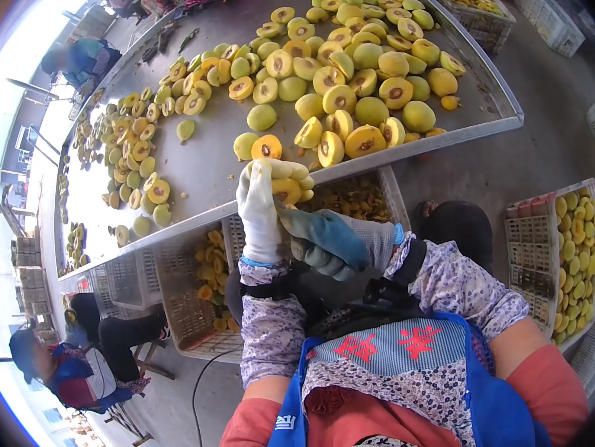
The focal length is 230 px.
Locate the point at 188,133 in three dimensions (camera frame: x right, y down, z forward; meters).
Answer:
(-0.267, -0.215, 0.480)

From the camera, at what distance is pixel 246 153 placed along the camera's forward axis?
415mm

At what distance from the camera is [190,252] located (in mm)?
785

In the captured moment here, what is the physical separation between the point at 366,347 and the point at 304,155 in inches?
12.96

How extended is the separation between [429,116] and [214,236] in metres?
0.754

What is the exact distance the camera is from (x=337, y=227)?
26.1 cm

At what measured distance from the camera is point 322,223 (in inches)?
10.39

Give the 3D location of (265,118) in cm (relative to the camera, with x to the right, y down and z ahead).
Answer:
(-6.4, -20.2, 40.9)

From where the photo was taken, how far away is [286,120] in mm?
414

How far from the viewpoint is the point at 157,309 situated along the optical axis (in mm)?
942

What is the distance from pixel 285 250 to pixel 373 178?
0.461 metres

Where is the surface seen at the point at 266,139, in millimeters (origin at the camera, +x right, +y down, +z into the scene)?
(-56, -150, 390)

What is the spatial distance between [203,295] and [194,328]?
13.7 centimetres

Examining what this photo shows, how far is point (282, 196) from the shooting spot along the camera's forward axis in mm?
305

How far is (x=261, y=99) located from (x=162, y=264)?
0.617 metres

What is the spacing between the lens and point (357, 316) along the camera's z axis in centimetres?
35.3

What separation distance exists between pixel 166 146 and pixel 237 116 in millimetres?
233

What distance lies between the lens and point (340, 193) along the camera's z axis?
2.218 feet
